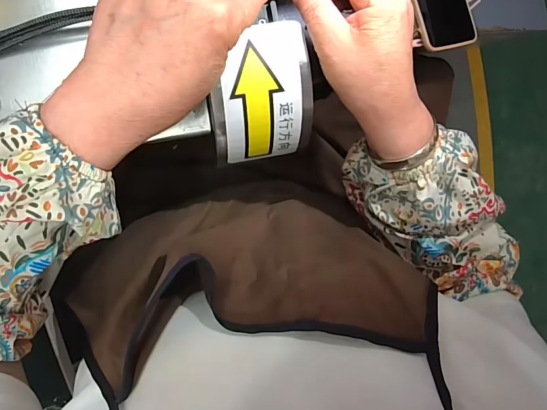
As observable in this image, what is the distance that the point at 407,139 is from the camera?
246 millimetres

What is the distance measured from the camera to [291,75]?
239 millimetres

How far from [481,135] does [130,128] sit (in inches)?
52.56

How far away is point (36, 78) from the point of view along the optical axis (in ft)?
0.752

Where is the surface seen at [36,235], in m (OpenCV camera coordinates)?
(-0.127, 0.021, 0.194)

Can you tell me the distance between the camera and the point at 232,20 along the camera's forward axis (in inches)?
6.76

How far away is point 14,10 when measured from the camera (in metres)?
0.212

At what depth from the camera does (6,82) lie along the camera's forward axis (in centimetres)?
22.4

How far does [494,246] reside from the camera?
29.7 cm

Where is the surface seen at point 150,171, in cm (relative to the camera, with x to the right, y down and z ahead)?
(-15.5, -4.1, 49.6)

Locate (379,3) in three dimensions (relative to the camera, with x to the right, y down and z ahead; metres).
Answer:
(0.064, -0.112, 0.206)

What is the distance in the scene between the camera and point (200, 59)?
0.175 meters

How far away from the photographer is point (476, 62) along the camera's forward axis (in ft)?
3.904
